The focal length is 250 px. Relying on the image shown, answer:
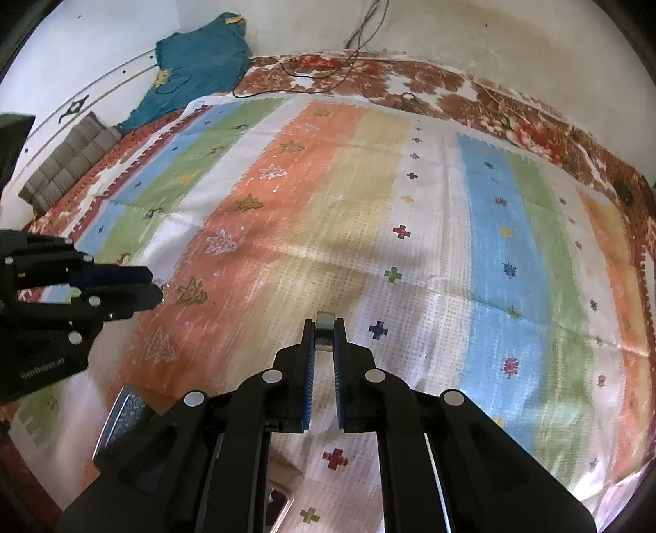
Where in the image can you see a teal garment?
[197, 61]

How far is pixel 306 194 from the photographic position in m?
0.311

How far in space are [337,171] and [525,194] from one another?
0.328 metres

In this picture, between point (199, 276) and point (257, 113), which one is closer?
point (199, 276)

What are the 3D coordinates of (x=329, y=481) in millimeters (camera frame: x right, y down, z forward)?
(1, 166, 144)

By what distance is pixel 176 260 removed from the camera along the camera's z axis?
26.0 cm

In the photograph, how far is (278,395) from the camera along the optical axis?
7.3 centimetres

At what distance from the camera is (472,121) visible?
46.2 cm

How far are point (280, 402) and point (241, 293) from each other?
182mm

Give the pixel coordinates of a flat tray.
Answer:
(122, 417)

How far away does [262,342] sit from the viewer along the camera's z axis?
211 millimetres

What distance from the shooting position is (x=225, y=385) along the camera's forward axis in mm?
191

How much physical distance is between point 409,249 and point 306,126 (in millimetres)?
313

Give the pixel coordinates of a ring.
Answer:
(324,320)

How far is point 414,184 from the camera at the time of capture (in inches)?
12.44

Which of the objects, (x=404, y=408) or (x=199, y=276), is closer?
(x=404, y=408)

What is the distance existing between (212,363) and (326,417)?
0.365 ft

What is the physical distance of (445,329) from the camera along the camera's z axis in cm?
20.8

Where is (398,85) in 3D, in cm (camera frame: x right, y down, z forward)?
(18.9, -49.0, 52.6)
